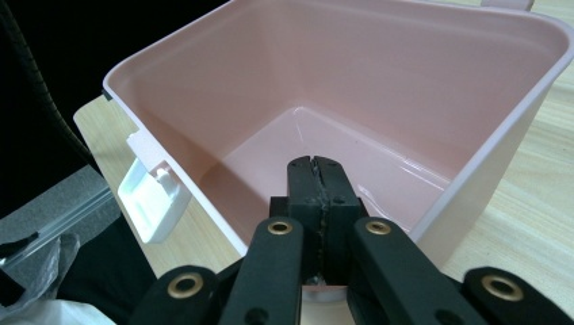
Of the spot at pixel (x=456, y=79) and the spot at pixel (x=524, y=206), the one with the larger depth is the spot at pixel (x=524, y=206).
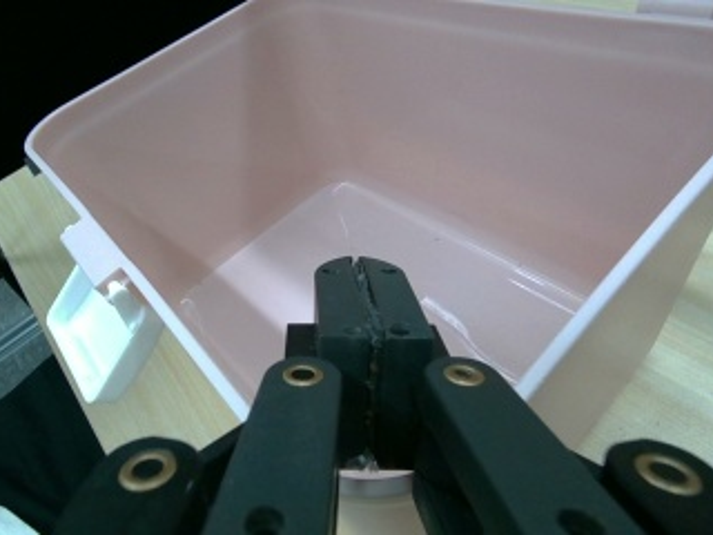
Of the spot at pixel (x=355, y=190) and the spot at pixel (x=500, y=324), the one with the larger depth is the spot at pixel (x=355, y=190).
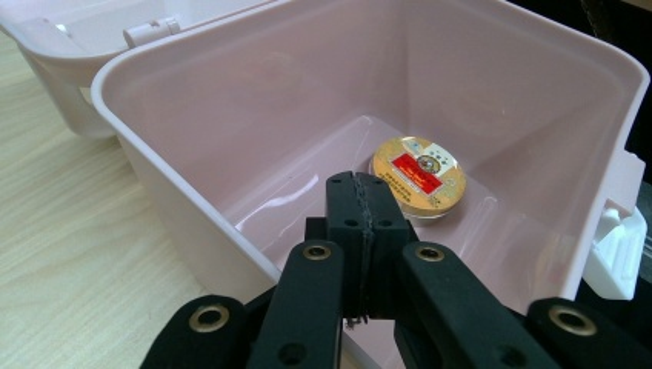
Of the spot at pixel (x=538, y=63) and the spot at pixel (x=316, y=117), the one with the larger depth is the spot at pixel (x=316, y=117).
